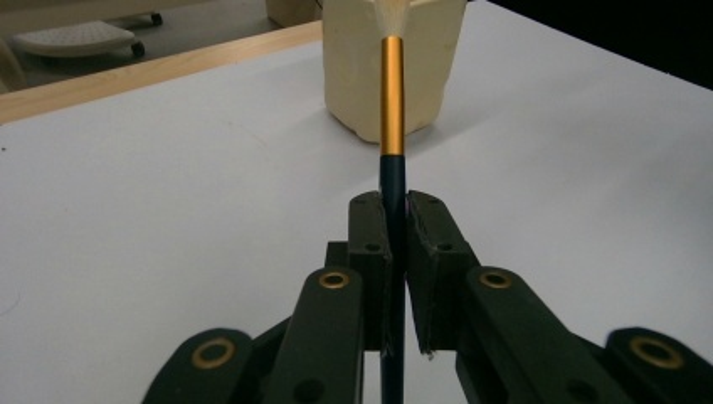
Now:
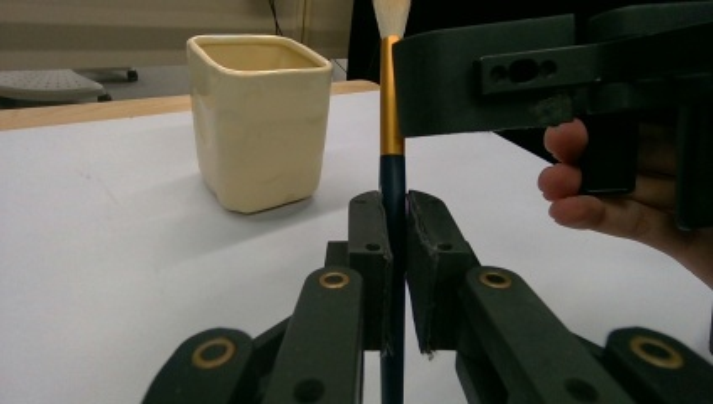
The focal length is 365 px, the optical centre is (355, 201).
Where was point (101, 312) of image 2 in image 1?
[303, 235]
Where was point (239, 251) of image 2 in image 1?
hidden
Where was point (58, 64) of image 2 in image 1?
[95, 16]
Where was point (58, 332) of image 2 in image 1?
[278, 253]
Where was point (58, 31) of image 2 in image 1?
out of view
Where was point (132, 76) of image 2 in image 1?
[156, 20]
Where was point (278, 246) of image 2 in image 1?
[420, 171]
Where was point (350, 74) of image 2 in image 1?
out of view
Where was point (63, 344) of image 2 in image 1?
[287, 261]
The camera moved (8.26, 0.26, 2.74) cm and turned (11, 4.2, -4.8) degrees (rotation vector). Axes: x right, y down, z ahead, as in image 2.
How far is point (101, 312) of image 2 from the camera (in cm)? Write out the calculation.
In image 1: (303, 235)
Lens distortion: small
With the camera's turn undone = (303, 235) rotated by (-11, -4.2, 4.8) degrees = (267, 303)
Disparity in x = 267 − 101 = 166 px
Pixels from centre = 267 − 355 = -88 px
Depth = (focal length × move right − pixels from centre × move ahead) ÷ disparity = (365 × 8.26 − (-88) × 2.74) ÷ 166 = (3014.9 − (-241.12)) ÷ 166 = 3256.02 ÷ 166 = 19.6 cm
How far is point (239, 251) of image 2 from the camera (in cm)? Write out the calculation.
In image 1: hidden, so can't triangulate
Estimated depth ≈ 24.5 cm
